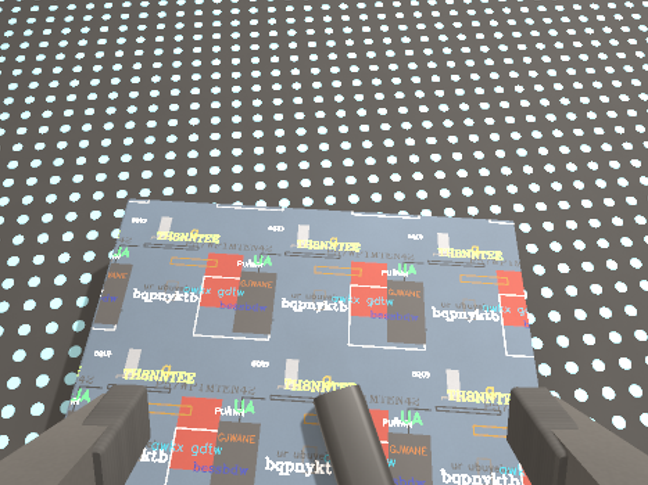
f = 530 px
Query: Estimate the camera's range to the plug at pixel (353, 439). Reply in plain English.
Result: Looks like 173 millimetres.
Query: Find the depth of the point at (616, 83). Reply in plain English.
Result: Somewhere near 326 millimetres.
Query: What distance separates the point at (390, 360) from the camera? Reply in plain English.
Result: Roughly 198 millimetres.
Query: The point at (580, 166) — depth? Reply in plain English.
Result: Estimated at 293 millimetres.
